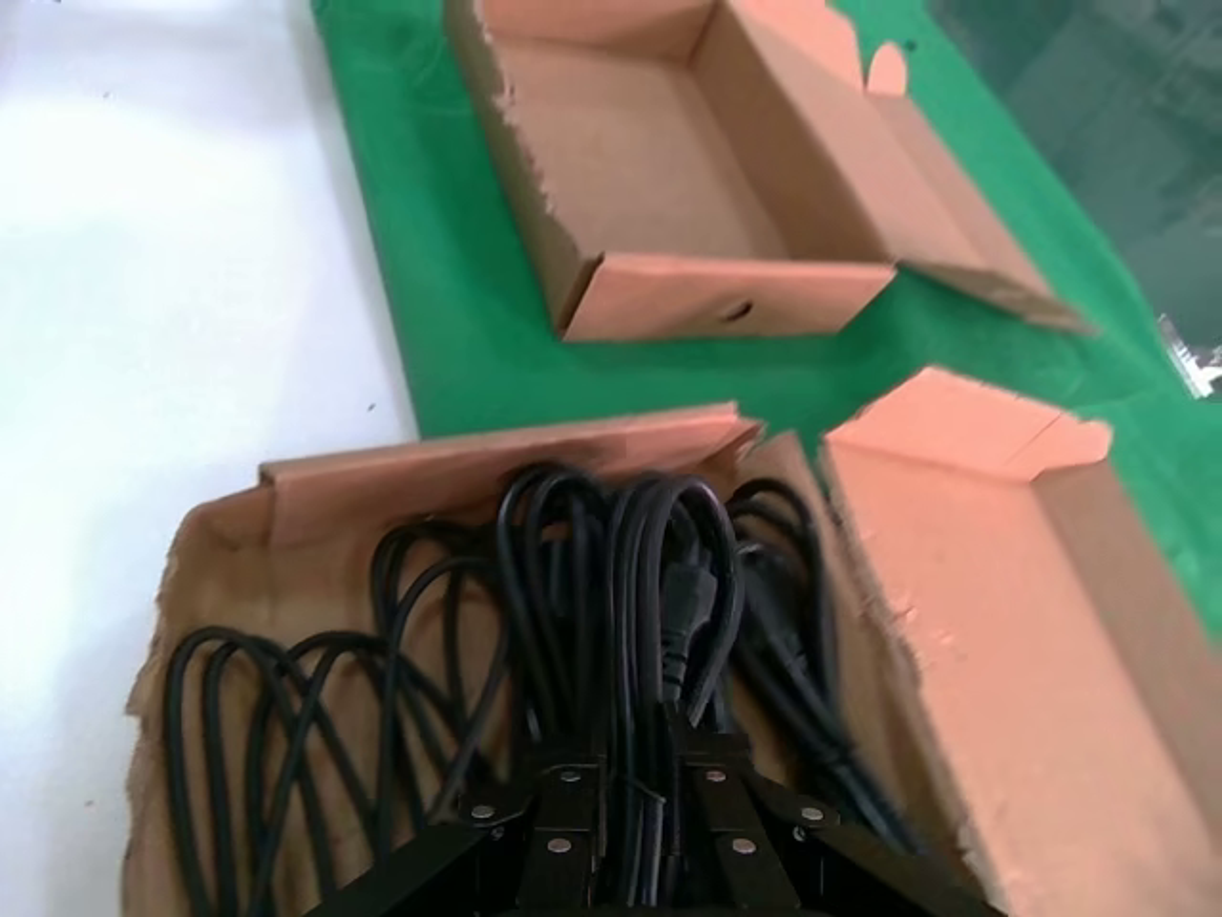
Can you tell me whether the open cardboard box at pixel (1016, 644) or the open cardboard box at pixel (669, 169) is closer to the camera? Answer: the open cardboard box at pixel (1016, 644)
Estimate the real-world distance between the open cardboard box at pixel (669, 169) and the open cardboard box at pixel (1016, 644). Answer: roughly 31.2 centimetres
